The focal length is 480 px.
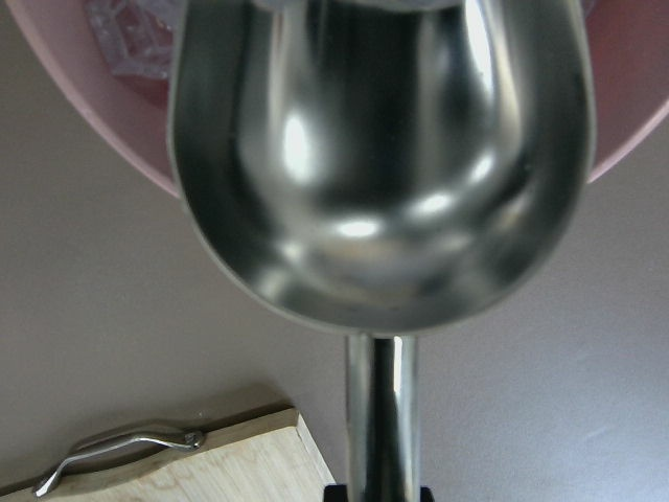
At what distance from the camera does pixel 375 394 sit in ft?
0.345

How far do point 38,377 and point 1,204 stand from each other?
0.347ft

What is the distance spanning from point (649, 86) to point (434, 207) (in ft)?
0.250

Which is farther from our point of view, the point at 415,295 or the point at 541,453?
the point at 541,453

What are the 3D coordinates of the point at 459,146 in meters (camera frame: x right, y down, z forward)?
(0.032, -0.027, 0.127)

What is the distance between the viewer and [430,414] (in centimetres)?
30.2

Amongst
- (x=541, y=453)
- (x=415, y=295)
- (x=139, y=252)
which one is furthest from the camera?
(x=541, y=453)

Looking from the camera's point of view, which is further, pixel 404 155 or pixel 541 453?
pixel 541 453

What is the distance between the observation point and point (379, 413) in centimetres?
10.5

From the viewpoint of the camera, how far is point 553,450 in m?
0.316

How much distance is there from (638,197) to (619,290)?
54 millimetres

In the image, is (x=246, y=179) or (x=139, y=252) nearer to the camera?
(x=246, y=179)

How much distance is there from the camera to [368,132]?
124 millimetres

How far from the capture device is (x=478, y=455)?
0.316m

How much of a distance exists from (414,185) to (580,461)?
289mm

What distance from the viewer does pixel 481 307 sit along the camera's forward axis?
0.126 m

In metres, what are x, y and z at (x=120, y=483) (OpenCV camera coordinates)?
(-0.131, 0.143, 0.294)

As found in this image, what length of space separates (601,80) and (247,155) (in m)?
0.113

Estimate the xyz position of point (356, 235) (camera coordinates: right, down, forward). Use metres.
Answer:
(0.005, -0.004, 0.125)

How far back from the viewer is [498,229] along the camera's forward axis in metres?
0.129

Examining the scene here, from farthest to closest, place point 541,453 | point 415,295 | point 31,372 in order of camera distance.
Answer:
point 541,453 > point 31,372 > point 415,295

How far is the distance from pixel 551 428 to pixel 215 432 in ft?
0.694

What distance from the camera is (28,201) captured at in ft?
0.785
